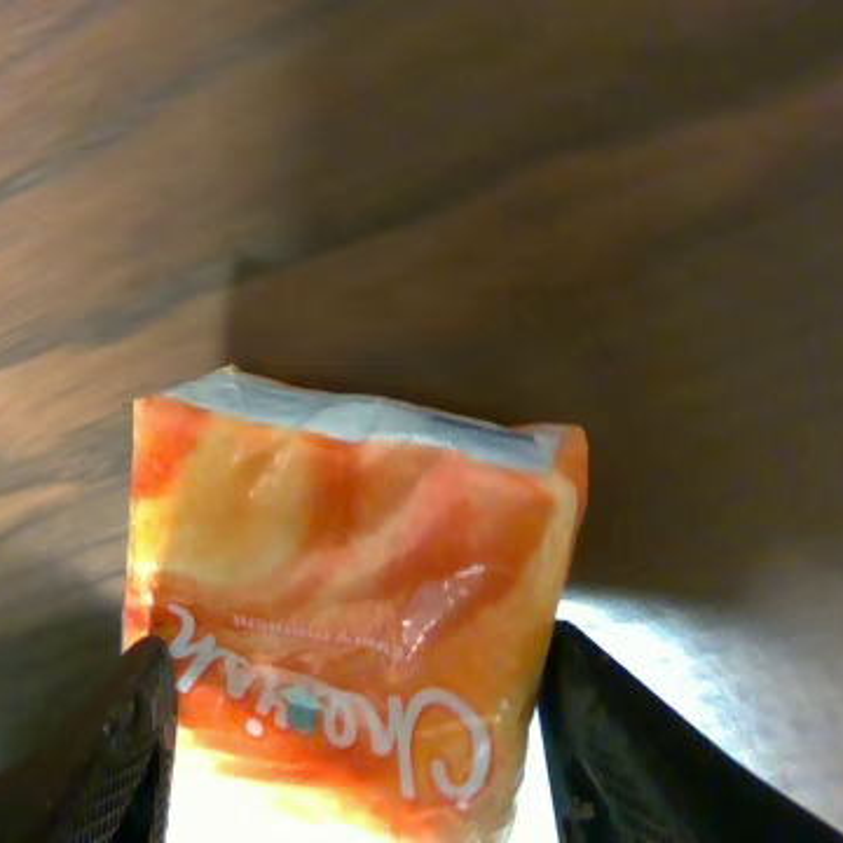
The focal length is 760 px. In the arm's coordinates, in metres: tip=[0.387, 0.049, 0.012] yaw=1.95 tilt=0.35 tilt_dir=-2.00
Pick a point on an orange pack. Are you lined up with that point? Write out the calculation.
Orange pack: pixel (354, 535)
Where the gripper would land: (337, 696)
Gap right in the image ≈ 0.002 m
Gap up in the image ≈ 0.022 m
Image right, in the arm's axes = (cos(yaw), sin(yaw)) = (cos(1.95), sin(1.95)) = (-0.370, 0.929)
Image up, in the arm's axes = (-sin(yaw), cos(yaw)) = (-0.929, -0.370)
Move = gap right × image right + gap up × image up = 0.002 × (-0.370, 0.929) + 0.022 × (-0.929, -0.370) = (-0.021, -0.006) m
Goal = tip + move = (0.387, 0.049) + (-0.021, -0.006) = (0.366, 0.043) m
Distance to move = √((-0.021)² + (-0.006)²) = 0.022 m
Lined up (within 0.02 m)? 0.022 ≥ 0.02, so no
